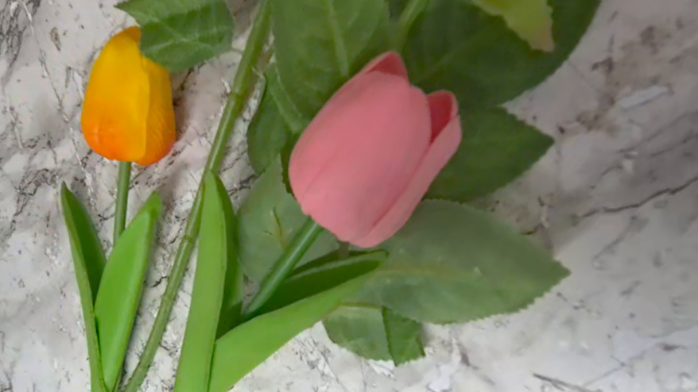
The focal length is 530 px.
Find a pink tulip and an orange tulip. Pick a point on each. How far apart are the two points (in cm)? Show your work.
Pink tulip: pixel (379, 143), depth ≈ 13.0 cm
Orange tulip: pixel (130, 113), depth ≈ 19.2 cm
Difference in the image plane ≈ 8.0 cm
Depth difference = 19.2 - 13.0 = 6.2 cm
Distance = √(difference in the image plane² + depth difference²) = √(8.0² + 6.2²) = 10.1 cm
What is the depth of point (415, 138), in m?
0.129
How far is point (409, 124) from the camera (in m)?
0.129
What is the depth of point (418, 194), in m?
0.138
